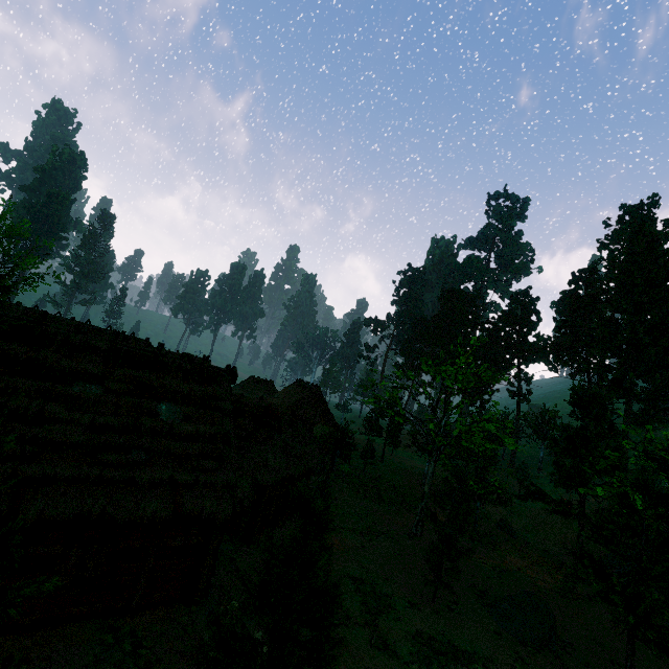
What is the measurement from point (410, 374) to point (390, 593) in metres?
11.9

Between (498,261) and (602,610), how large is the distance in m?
73.2

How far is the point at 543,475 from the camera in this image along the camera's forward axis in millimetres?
45469

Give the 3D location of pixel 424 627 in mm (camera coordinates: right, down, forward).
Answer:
(3873, 12559, 14328)

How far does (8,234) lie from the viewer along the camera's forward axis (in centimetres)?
3256

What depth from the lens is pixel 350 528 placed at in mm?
22906

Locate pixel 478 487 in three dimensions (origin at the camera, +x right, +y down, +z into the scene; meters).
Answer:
(10.57, 11.27, 24.61)

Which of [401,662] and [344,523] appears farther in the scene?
[344,523]

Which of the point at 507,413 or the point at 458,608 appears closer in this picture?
the point at 458,608

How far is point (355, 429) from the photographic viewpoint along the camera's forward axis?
6788 cm

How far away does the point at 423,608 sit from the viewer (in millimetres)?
15688

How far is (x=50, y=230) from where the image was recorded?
74062 mm

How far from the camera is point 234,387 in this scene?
54250 mm

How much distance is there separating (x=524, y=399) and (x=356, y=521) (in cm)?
3983

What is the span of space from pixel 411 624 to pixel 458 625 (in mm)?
2577

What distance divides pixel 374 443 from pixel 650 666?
43.9 m

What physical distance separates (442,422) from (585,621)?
12.5 meters

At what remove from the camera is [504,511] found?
34.5m

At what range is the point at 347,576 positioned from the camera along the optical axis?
54.6 ft

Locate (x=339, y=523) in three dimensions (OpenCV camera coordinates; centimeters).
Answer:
(33, 1313, 2328)

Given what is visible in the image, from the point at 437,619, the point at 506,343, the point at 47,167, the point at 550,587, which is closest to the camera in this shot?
the point at 437,619

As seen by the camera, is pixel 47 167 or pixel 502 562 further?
pixel 47 167

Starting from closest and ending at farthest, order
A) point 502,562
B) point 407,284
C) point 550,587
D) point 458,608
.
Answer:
point 458,608 < point 550,587 < point 502,562 < point 407,284
